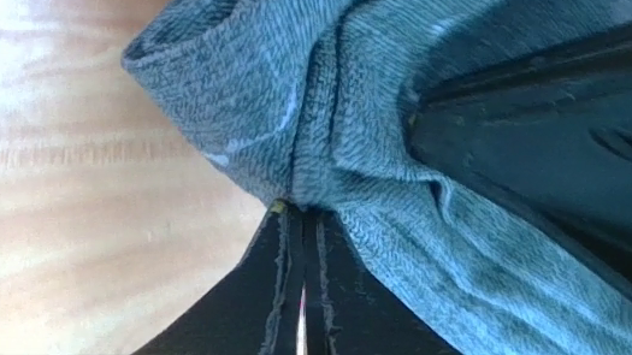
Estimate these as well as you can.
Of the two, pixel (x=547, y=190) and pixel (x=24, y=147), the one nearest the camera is pixel (x=547, y=190).
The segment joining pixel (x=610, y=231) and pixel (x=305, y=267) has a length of 0.059 m.
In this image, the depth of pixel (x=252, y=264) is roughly 0.112 m.
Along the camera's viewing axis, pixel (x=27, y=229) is 0.171 m out.
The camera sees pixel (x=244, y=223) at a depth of 0.182 m.
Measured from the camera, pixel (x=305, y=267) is 0.111 m away.
